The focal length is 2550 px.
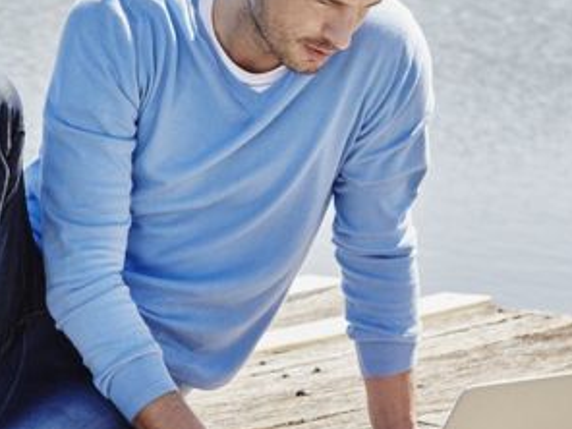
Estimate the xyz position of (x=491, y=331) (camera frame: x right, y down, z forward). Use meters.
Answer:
(0.37, 0.21, 4.62)

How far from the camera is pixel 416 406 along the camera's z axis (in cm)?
402

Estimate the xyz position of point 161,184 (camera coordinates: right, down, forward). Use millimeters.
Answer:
(-162, -39, 3312)

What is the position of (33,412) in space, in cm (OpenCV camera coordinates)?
(-32, 25, 323)

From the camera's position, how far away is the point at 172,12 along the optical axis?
3290 mm

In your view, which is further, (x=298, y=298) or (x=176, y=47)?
(x=298, y=298)

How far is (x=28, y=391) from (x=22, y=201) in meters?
0.25

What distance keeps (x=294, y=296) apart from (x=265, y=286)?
1461 mm

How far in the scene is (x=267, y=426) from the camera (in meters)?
3.82

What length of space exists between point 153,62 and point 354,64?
0.28m

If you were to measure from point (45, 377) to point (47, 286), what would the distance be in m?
0.14

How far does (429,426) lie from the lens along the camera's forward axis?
388cm

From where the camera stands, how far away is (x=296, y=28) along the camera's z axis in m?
3.19

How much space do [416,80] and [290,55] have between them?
0.85ft

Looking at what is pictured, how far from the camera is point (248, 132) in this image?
3.32 m

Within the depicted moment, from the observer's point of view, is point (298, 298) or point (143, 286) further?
point (298, 298)

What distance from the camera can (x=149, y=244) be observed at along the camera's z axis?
132 inches

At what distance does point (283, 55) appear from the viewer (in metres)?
3.25

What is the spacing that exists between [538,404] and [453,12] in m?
8.77

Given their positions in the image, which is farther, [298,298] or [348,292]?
[298,298]

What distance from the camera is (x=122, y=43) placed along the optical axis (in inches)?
127
